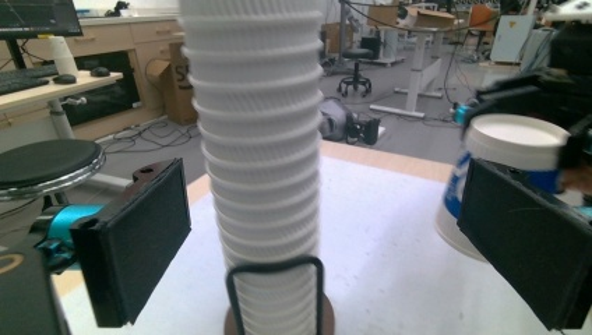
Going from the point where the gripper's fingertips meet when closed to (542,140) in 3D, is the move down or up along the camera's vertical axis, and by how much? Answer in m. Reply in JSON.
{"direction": "up", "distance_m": 0.025}

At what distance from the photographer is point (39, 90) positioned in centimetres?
119.7

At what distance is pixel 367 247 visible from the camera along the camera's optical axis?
15.58 inches

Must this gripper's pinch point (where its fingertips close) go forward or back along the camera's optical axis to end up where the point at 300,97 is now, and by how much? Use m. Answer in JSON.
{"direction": "forward", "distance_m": 0.048}

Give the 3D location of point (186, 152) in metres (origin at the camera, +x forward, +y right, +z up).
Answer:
(2.124, -0.770, 0.103)

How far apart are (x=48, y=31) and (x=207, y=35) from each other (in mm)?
1789

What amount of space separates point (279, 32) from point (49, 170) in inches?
38.93

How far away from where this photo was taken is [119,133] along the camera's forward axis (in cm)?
249.8

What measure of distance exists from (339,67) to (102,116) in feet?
10.132

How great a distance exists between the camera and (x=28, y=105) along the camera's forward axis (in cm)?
111.7

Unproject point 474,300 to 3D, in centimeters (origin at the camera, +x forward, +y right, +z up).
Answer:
(32.2, 19.0, -14.3)

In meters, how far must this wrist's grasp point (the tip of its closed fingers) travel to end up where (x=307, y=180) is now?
0.078

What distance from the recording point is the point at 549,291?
0.063m

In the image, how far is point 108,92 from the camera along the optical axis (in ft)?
7.923

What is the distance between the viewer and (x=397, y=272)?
0.358 m

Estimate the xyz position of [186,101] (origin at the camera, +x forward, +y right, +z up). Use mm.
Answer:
(2529, -918, 555)

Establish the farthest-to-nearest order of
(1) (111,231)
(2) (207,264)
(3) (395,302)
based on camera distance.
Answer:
(2) (207,264), (3) (395,302), (1) (111,231)

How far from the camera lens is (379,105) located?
9.642ft

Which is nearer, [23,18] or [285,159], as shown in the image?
[285,159]

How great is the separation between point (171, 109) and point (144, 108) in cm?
23.4

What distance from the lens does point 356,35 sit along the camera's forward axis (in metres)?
4.447

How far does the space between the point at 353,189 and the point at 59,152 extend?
95.0cm

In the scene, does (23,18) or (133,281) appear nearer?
(133,281)

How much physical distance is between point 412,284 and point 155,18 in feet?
9.560

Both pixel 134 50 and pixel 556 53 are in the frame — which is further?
pixel 134 50

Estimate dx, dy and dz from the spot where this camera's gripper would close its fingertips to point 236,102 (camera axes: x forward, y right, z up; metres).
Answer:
(0.039, -0.040, 0.040)

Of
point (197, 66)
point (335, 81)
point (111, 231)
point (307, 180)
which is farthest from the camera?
point (335, 81)
